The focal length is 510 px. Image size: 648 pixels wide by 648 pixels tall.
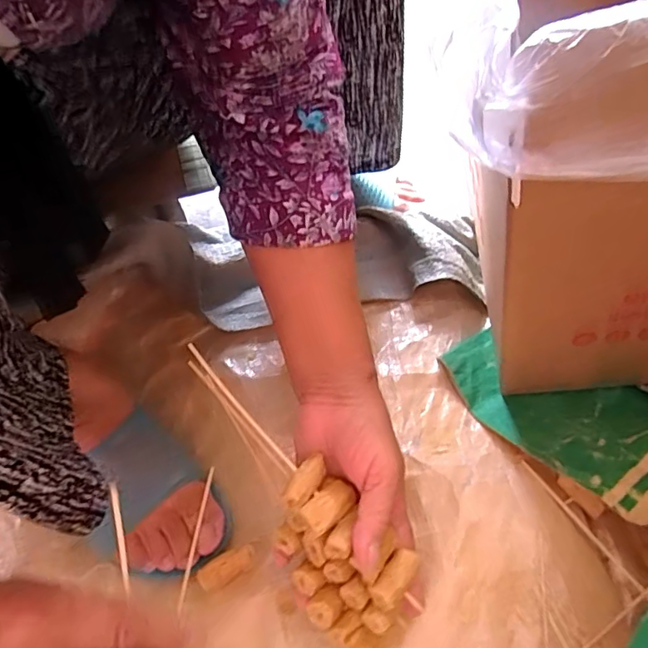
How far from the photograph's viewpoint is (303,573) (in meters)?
0.340

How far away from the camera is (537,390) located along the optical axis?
0.445 m

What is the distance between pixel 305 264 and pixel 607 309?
0.710ft

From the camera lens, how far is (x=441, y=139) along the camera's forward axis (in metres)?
0.602

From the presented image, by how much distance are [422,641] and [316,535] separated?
4.78 inches

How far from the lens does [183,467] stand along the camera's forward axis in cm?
43.5

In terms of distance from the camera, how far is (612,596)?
1.179 feet

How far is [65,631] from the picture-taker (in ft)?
0.750

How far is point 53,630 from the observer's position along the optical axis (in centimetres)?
22.7

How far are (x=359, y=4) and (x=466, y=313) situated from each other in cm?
29.1

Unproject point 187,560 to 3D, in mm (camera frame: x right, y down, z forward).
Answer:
(-100, 177, 398)

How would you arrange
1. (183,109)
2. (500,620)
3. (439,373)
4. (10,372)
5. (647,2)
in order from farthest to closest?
(439,373) > (183,109) > (500,620) > (10,372) > (647,2)

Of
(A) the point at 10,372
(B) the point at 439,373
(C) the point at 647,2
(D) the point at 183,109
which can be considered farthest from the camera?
(B) the point at 439,373

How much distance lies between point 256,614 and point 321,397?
178 millimetres

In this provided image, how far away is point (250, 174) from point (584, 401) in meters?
0.343

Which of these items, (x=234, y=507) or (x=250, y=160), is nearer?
(x=250, y=160)

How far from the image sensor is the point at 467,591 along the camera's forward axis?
36.5cm

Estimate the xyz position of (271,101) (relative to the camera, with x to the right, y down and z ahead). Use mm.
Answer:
(-30, -134, 307)

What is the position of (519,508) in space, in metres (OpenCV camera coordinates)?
(0.154, 0.144, 0.390)

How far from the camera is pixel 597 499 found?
385 millimetres

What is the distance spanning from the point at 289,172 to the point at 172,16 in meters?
0.103

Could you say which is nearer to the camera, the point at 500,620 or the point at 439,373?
the point at 500,620

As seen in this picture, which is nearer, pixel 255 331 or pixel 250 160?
pixel 250 160
